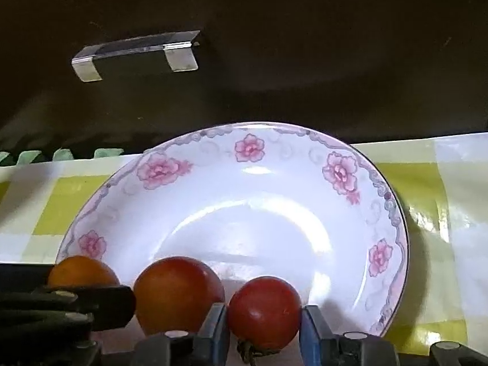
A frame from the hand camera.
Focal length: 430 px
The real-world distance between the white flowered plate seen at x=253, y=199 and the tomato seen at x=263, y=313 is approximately 13 cm.
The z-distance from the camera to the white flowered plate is 26 cm.
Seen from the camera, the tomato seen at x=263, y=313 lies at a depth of 14 cm.
